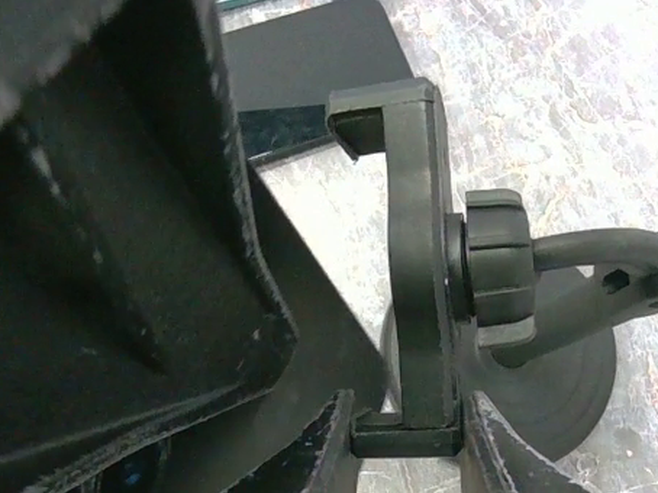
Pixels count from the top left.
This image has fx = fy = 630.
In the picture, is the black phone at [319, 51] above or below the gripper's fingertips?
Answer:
The black phone at [319, 51] appears above the gripper's fingertips in the picture.
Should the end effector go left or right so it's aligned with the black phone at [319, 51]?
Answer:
The answer is left.
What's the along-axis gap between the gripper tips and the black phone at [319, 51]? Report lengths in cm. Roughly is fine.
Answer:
That'd be 24 cm.
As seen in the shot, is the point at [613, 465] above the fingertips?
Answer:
No.
